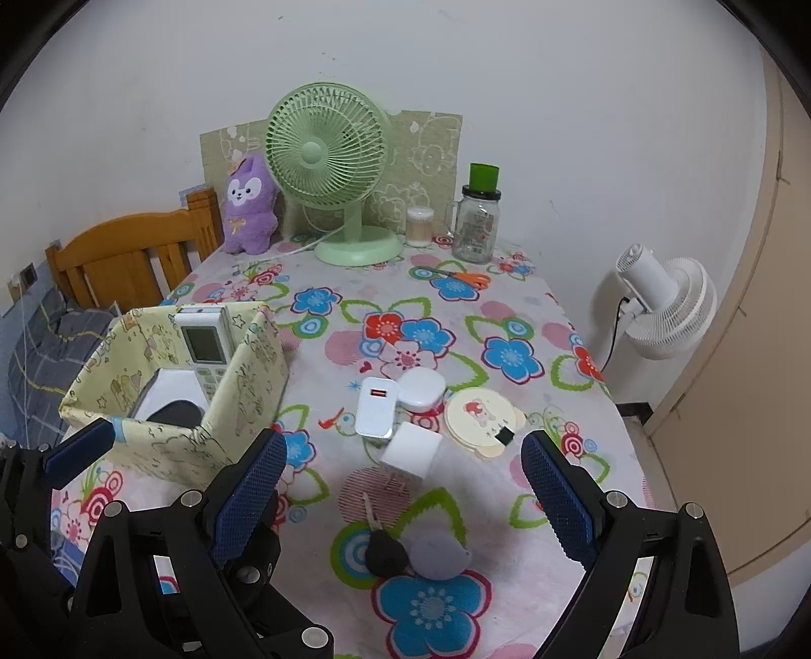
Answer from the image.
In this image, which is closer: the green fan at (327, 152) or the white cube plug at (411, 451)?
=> The white cube plug
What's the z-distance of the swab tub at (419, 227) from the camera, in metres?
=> About 0.593 metres
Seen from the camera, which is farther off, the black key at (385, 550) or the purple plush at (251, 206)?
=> The purple plush
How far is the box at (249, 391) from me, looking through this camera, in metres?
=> About 0.226 metres
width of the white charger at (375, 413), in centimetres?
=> About 3.0 centimetres
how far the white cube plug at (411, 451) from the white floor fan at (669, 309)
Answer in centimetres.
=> About 68.3 centimetres
